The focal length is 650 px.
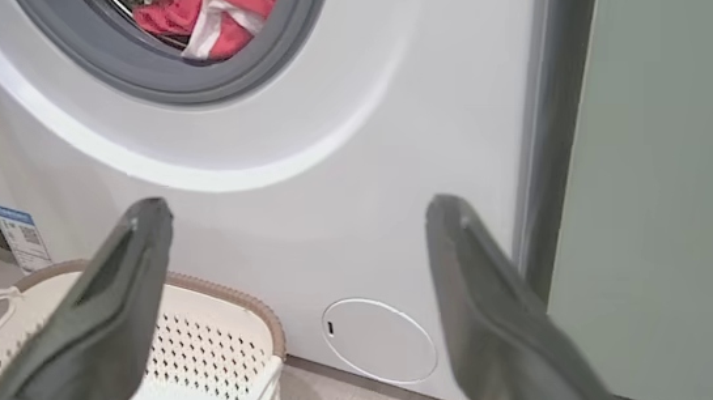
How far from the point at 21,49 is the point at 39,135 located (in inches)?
3.65

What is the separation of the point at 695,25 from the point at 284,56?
286mm

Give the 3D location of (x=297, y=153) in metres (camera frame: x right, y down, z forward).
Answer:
(-0.051, -0.040, 0.557)

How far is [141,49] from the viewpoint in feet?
2.033

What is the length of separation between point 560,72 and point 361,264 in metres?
0.247

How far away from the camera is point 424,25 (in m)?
0.433

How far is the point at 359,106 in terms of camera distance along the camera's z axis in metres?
0.506

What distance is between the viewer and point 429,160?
1.630 feet

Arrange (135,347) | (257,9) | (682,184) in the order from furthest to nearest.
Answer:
(257,9) > (682,184) > (135,347)

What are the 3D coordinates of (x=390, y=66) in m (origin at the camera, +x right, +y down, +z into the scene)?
(0.025, -0.097, 0.466)

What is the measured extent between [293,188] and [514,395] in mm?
490

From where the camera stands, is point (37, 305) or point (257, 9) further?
point (37, 305)

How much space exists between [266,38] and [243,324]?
279 mm

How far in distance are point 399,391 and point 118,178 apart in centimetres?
38.1

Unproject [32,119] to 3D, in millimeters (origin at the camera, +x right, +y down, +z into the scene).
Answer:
(-340, -83, 641)

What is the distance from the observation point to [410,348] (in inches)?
25.11

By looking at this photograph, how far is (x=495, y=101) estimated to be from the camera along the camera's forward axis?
450mm

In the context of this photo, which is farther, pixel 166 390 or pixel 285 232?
pixel 166 390

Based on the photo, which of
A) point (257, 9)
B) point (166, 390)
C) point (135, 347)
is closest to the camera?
point (135, 347)

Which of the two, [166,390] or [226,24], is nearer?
[226,24]

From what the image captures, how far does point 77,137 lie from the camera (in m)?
0.639

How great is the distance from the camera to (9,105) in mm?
639

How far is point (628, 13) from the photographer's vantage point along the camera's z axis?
40.3 centimetres
